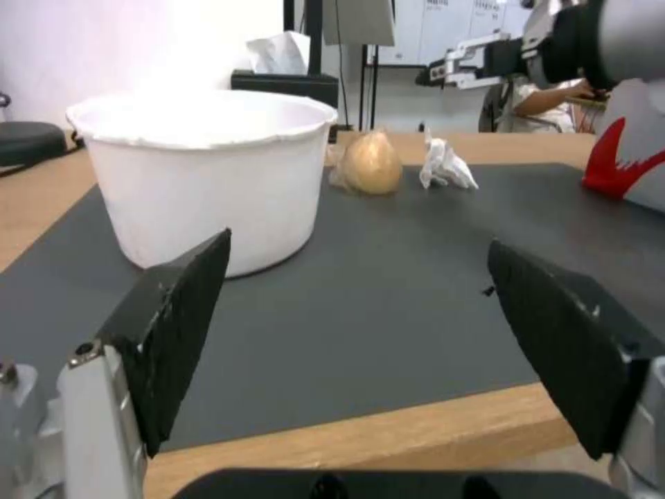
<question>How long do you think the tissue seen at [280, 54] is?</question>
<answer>Roughly 11.9 cm</answer>
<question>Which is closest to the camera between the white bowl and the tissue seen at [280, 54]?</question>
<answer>The white bowl</answer>
